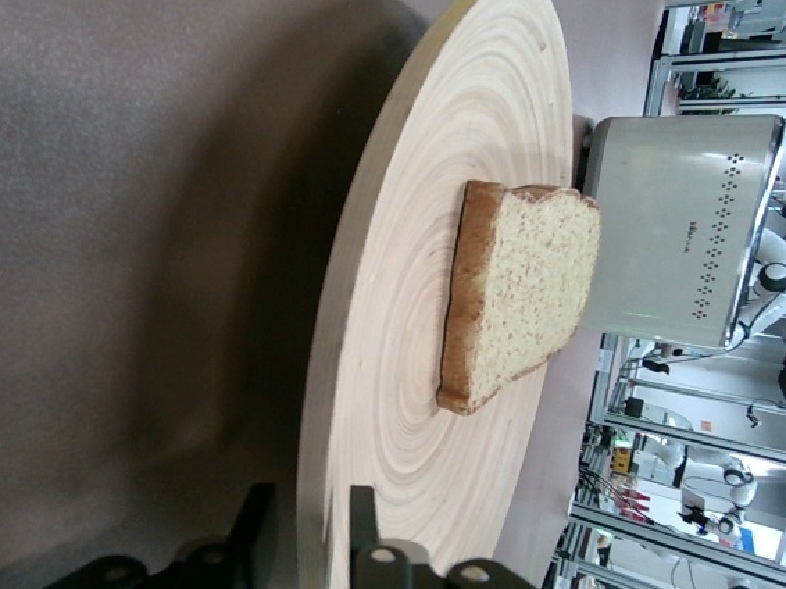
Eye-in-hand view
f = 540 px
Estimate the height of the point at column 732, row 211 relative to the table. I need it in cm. 15.2
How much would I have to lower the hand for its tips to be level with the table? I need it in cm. 2.9
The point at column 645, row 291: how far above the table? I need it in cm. 9.0
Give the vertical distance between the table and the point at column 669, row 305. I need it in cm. 11.6
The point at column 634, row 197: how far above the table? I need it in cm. 6.2
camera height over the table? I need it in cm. 10.7
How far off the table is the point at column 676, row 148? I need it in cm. 9.3
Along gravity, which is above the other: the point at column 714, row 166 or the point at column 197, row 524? point at column 714, row 166
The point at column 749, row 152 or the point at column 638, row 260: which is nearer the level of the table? point at column 638, row 260
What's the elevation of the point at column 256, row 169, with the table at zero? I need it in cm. 0.0
